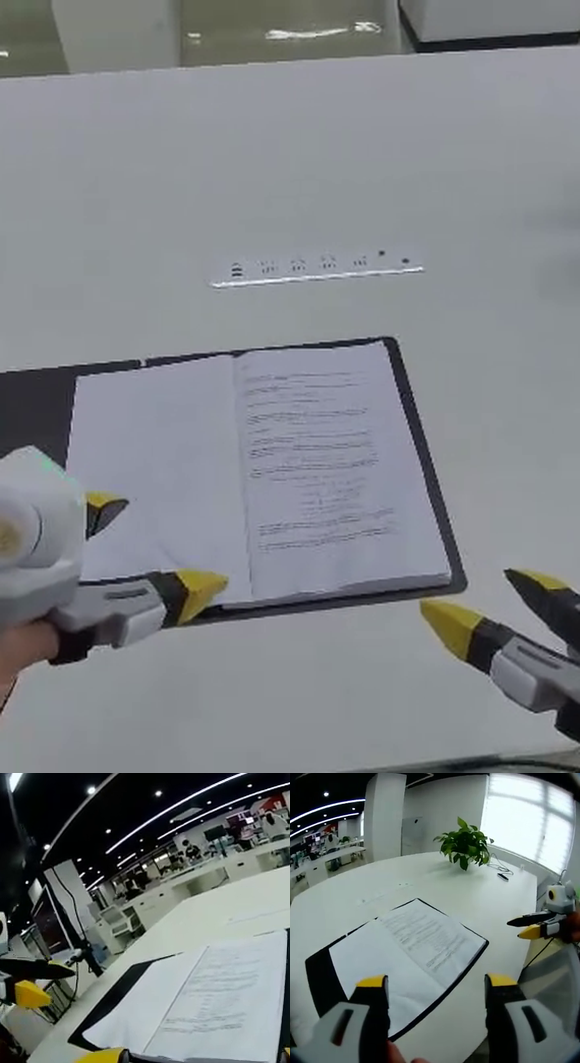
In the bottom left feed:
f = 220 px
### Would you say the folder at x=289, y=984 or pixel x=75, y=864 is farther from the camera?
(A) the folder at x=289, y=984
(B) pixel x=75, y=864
(B)

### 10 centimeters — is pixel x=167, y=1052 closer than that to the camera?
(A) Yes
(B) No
(B)

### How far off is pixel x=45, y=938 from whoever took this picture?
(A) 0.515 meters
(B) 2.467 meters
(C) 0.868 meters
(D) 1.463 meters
(C)

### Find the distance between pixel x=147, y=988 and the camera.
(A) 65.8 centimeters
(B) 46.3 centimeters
(B)

